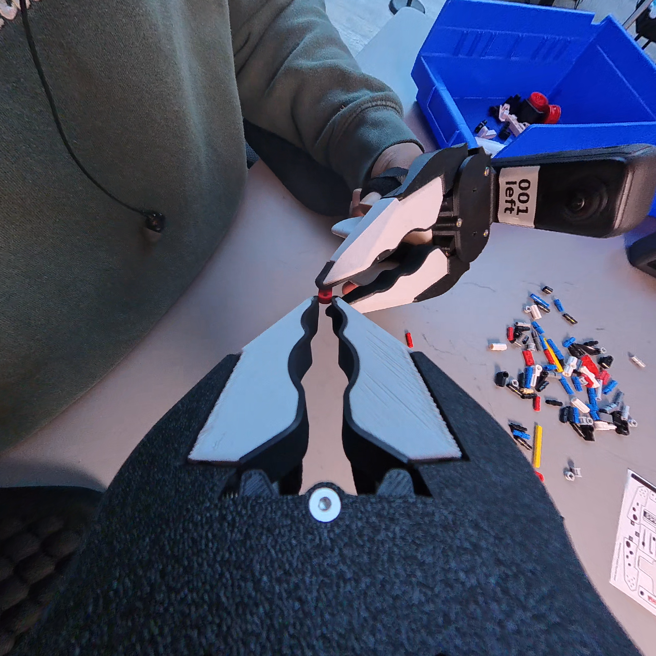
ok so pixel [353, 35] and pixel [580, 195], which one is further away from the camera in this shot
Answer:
pixel [353, 35]
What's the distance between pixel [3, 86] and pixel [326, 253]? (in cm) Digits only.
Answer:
23.0
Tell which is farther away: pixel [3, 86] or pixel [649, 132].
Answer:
pixel [649, 132]
